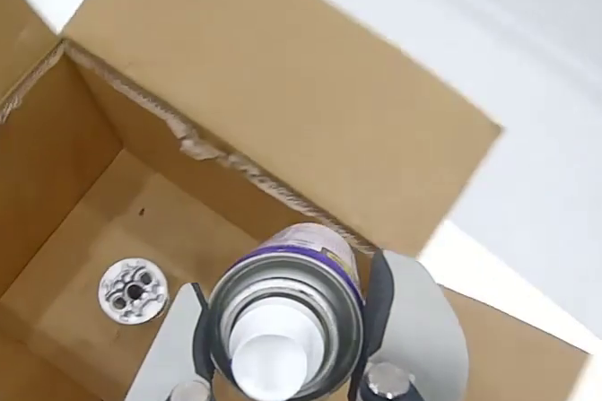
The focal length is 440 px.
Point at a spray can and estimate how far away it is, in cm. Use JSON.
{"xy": [280, 344], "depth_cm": 9.2}
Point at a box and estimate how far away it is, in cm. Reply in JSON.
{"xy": [280, 46], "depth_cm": 30.3}
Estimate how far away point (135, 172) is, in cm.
45.1
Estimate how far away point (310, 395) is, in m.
0.11
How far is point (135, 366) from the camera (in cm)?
41.4
